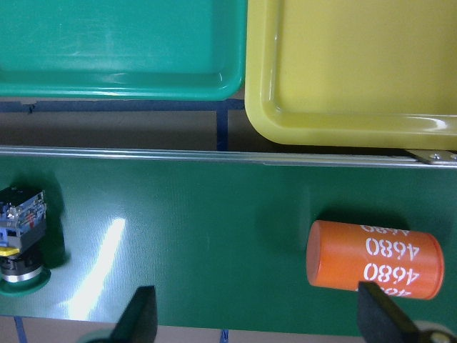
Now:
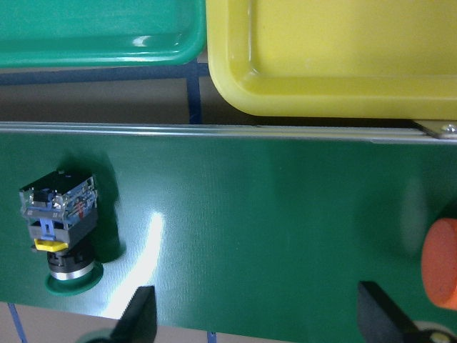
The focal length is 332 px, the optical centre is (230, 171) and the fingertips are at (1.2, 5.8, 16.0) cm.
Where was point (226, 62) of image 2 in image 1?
[259, 99]
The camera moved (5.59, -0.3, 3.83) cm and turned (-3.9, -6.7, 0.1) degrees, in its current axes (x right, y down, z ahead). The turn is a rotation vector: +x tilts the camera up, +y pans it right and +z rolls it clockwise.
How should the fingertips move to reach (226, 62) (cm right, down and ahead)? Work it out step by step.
In image 1: (259, 99)
Lens distortion: small
Corrected for the turn = (259, 99) rotated by (3.9, 6.7, -0.1) degrees = (299, 73)
Disparity in x = 299 - 226 = 73 px
Pixels from centre = 299 - 230 = 69 px
Depth = (focal length * move right - pixels from centre * move ahead) / disparity = (332 * 5.59 - 69 * 3.83) / 73 = (1855.88 - 264.27) / 73 = 1591.61 / 73 = 21.8 cm
Right of the camera = (x - centre x) * depth / focal length = (226 - 230) * 21.8 / 332 = -0.3 cm
Down from the camera = (y - centre y) * depth / focal length = (62 - 171) * 21.8 / 332 = -7.2 cm
Offset = (right, down, depth) - fingertips = (-0.3, -7.2, 21.8) - (1.2, 5.8, 16.0) = (-1.5, -13.0, 5.8) cm
Between the fingers? no
